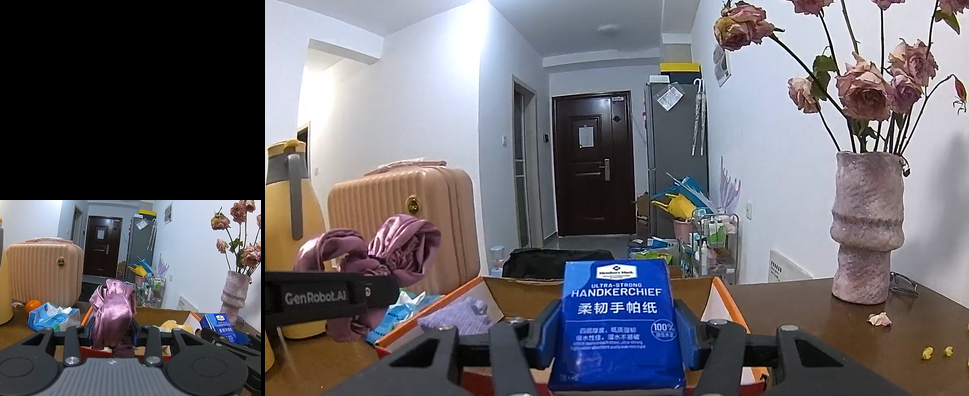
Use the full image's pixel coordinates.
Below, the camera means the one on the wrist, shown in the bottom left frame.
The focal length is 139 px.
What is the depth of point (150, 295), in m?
2.004
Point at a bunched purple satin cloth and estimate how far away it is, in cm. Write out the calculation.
Position in the image: (114, 310)
Opposite edges: (94, 319), (132, 318)
Span in the image = √((132 - 94)² + (319 - 318)²) = 38 px
Real span ≈ 3.1 cm
Depth = focal length × real span / span in the image = 139 × 3.1 / 38 = 11.3 cm
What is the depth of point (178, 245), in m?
1.594
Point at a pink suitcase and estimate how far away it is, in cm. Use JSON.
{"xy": [43, 272], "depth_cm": 41.1}
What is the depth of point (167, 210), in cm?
193.6
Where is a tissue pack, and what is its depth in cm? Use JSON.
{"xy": [219, 327], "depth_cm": 14.6}
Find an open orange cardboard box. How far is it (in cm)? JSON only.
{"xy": [162, 315], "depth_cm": 41.7}
